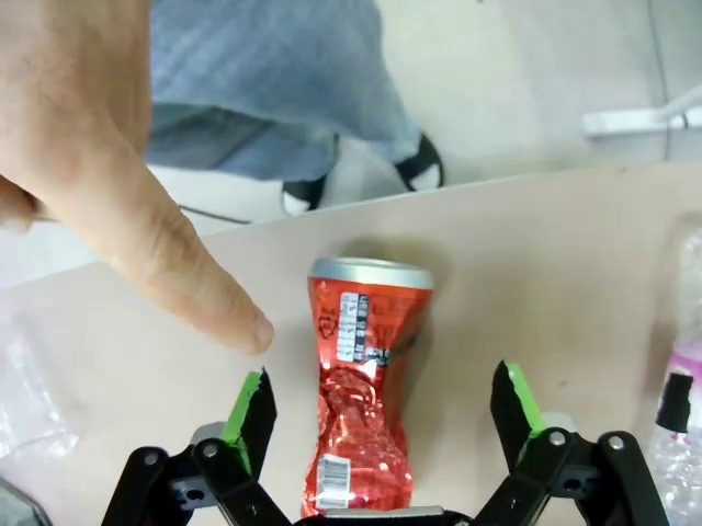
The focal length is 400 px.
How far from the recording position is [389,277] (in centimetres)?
13.0

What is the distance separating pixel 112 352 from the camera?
0.756ft

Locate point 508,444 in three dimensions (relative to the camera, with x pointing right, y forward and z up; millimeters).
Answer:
(49, 109, -52)

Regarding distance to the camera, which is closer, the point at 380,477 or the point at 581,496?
the point at 581,496

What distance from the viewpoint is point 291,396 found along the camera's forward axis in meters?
0.20

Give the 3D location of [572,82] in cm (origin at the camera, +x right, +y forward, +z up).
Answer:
(54.8, 80.2, 46.9)

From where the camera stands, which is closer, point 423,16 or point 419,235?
point 419,235

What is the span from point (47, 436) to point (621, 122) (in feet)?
3.93

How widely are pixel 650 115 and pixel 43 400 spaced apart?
1254 mm

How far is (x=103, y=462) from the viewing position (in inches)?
9.89

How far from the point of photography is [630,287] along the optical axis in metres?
0.15

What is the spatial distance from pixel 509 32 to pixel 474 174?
0.40 m

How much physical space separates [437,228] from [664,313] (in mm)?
117

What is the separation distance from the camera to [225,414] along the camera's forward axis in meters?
0.21

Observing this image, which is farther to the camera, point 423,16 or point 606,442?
point 423,16

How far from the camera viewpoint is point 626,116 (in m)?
0.78

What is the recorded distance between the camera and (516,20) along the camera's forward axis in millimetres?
821
